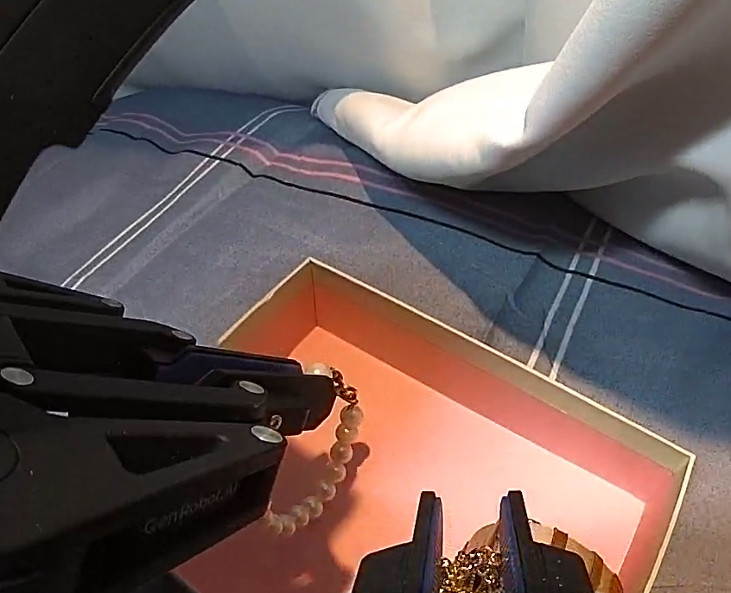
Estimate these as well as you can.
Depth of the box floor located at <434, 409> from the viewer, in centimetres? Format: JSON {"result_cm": 25.1}
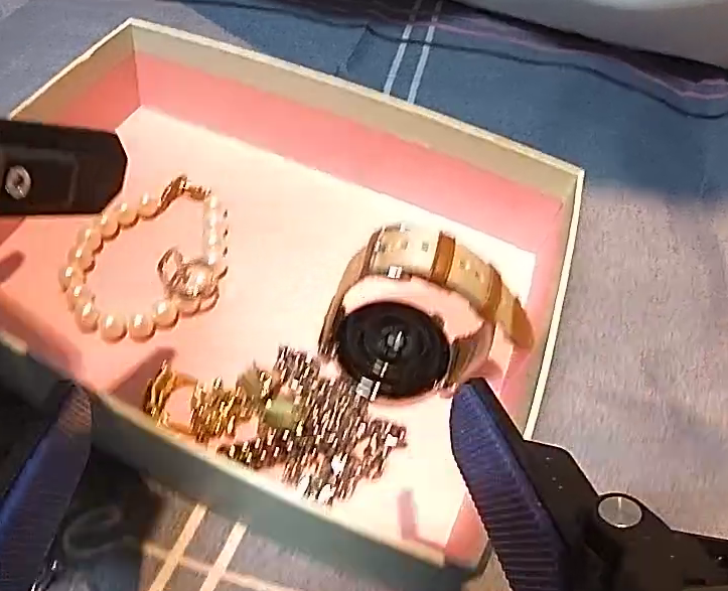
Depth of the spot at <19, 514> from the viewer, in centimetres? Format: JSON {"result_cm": 7.3}
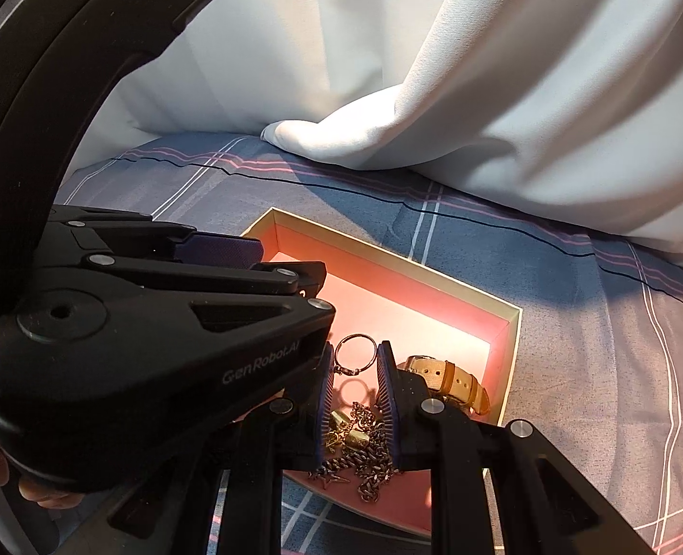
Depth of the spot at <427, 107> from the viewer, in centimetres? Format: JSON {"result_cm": 15.4}
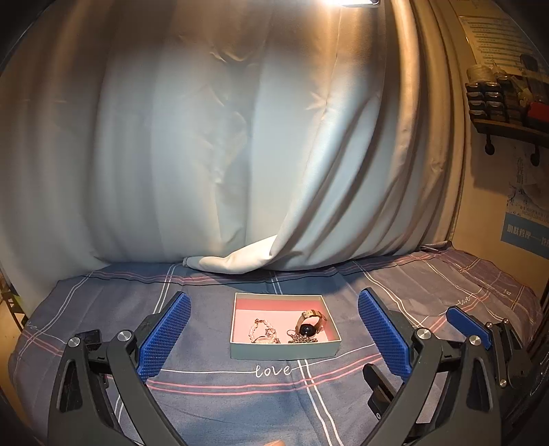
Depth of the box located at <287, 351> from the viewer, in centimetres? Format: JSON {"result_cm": 32.2}
